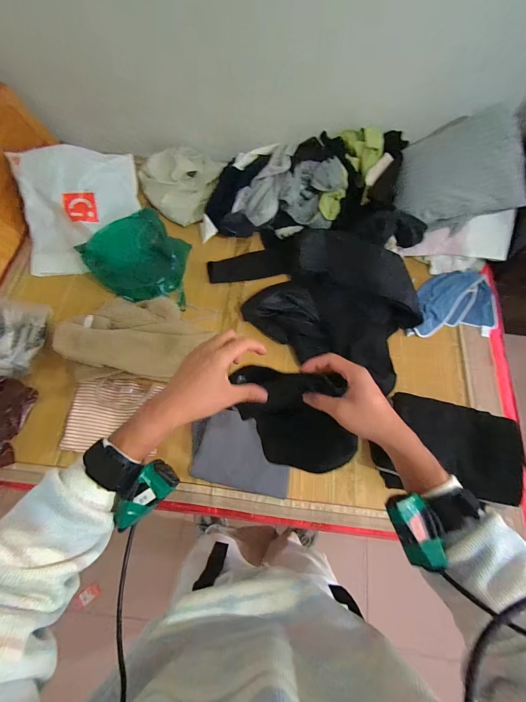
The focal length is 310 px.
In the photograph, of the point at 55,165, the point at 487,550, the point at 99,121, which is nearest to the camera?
the point at 487,550

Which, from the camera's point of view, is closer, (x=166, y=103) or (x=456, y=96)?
(x=456, y=96)

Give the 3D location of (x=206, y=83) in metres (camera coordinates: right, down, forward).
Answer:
(-0.256, -1.213, 1.404)

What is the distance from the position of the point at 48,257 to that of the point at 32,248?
0.070 m

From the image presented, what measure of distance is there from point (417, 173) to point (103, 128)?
139.1cm

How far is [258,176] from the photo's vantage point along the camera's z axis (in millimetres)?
1211

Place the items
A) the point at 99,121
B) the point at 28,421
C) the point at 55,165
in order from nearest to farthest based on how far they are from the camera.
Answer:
the point at 28,421 → the point at 55,165 → the point at 99,121

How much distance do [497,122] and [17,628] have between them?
1585mm

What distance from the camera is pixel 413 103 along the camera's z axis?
131.5cm

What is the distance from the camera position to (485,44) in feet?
3.590

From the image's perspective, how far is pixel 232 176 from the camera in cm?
125.2

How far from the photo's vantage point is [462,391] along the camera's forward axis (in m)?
1.099

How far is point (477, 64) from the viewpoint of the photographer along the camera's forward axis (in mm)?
1136

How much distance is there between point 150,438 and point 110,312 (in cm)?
82.5

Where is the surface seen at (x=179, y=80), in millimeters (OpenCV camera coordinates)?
(-376, -1215, 1396)

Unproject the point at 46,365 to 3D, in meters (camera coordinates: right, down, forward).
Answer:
(-0.738, 0.048, 1.054)

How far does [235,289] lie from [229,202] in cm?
36.2

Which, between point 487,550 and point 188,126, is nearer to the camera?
point 487,550

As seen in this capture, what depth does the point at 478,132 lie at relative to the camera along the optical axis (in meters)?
1.059

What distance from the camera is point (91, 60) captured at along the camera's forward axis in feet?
4.211

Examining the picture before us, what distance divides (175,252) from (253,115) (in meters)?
0.850

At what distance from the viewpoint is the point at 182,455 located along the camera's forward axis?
969 millimetres

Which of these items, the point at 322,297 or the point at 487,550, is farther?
the point at 322,297
